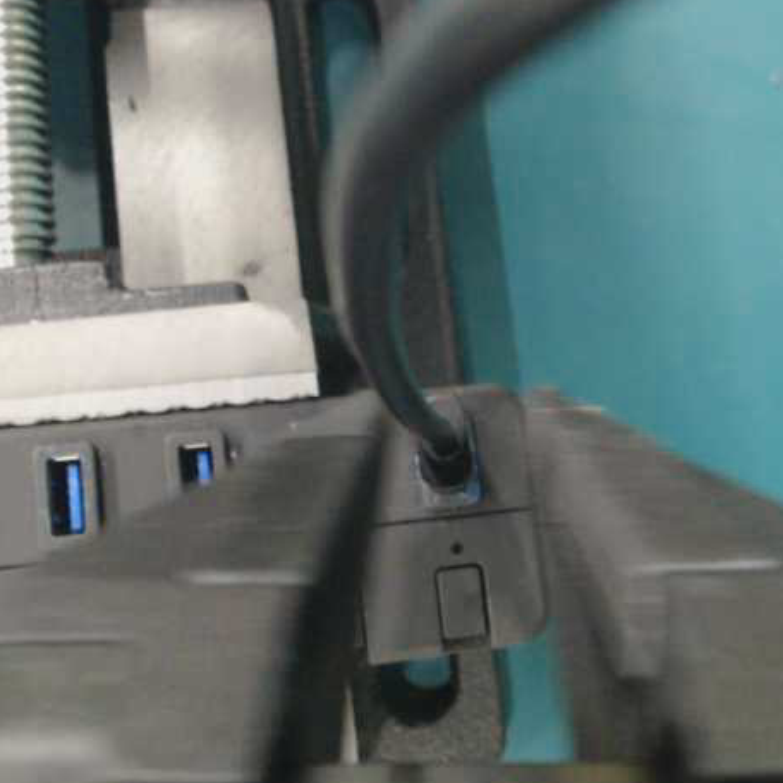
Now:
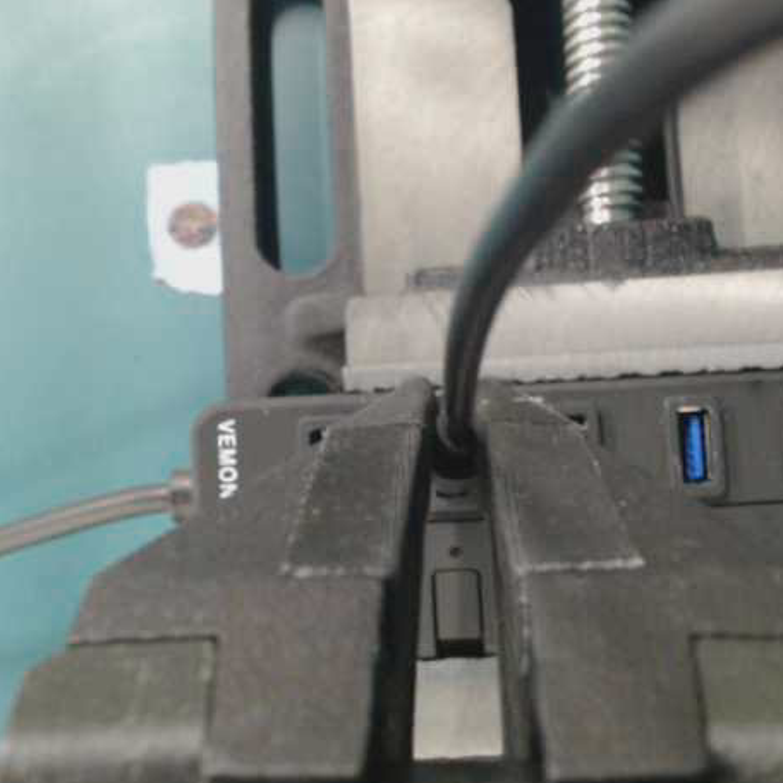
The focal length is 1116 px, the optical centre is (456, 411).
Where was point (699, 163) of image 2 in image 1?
[137, 207]
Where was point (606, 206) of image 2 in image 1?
[11, 251]
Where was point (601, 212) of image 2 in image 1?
[6, 256]
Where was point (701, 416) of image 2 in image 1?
[78, 465]
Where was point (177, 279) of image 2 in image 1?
out of view
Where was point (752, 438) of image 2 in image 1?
[133, 485]
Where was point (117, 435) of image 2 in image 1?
out of view
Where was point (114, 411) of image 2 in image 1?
out of view
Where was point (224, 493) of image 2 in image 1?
out of view
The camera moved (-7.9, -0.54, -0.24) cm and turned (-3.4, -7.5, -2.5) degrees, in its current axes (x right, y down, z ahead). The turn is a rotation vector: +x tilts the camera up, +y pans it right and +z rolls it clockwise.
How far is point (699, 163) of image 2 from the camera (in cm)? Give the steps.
Match in image 1: (137, 207)
Lens distortion: small
With the camera's turn undone = (137, 207) rotated by (3.4, 7.5, 2.5) degrees = (298, 134)
Disparity in x = 298 - 699 = -401 px
Pixels from centre = 298 - 456 = -158 px
Depth = (focal length · move right - pixels from centre · move ahead) / disparity = (1116 · (-7.9) - (-158) · (-0.24)) / (-401) = (-8816.4 - 37.92) / (-401) = -8854.32 / (-401) = 22.1 cm
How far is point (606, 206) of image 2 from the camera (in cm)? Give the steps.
Match in image 1: (11, 251)
Lens distortion: small
With the camera's turn undone = (11, 251) rotated by (3.4, 7.5, 2.5) degrees = (178, 175)
Disparity in x = 178 - 606 = -428 px
Pixels from centre = 178 - 456 = -278 px
Depth = (focal length · move right - pixels from centre · move ahead) / disparity = (1116 · (-7.9) - (-278) · (-0.24)) / (-428) = (-8816.4 - 66.72) / (-428) = -8883.12 / (-428) = 20.8 cm
